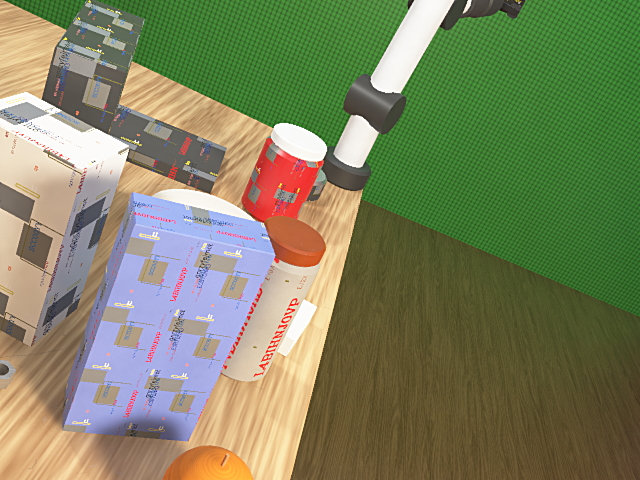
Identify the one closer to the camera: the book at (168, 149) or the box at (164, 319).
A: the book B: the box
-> B
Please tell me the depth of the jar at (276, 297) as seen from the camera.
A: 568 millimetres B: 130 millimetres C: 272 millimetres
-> A
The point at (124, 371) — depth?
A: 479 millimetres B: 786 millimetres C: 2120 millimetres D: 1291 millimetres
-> A
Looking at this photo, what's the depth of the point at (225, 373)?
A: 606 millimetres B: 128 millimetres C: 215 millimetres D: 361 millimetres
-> A
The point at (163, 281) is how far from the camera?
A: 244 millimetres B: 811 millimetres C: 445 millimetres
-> C
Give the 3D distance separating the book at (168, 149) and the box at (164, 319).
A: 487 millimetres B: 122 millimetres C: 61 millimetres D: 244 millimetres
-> A
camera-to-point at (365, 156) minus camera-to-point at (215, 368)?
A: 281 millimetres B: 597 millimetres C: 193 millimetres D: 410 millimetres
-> B
